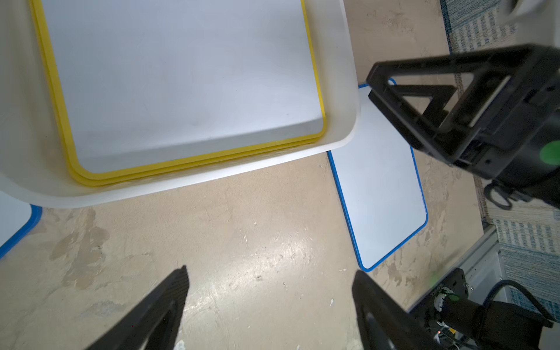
Operator check: the yellow-framed whiteboard at (182,76) left or right of TCP? Answer in a sentence.
With the gripper as reference, the yellow-framed whiteboard at (182,76) sits to the left.
In the end effector frame, what up/down move lines me up with the yellow-framed whiteboard at (182,76)? Give it in cm. Answer in a sentence.
Looking through the wrist camera, the vertical separation between the gripper's forward line and the yellow-framed whiteboard at (182,76) is 7.6cm up.
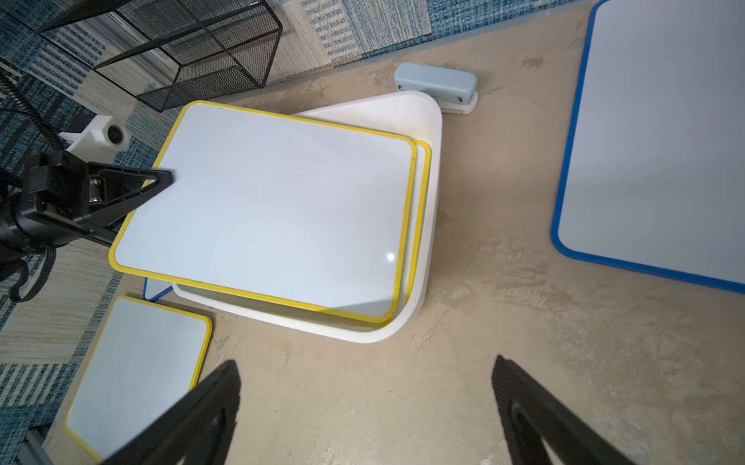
Operator check: the box at (427,225) left or right of TCP? Answer in a sentence.
With the gripper as reference, the box at (427,225) sits to the right.
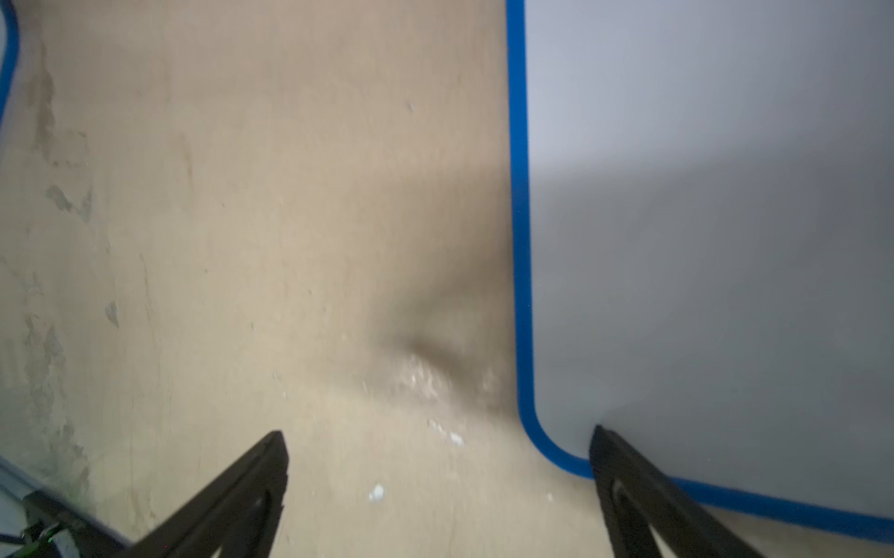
Operator check: the blue-edged whiteboard at (701,242) left or right of TCP? Answer in a sentence.
With the gripper as reference, the blue-edged whiteboard at (701,242) sits to the right.
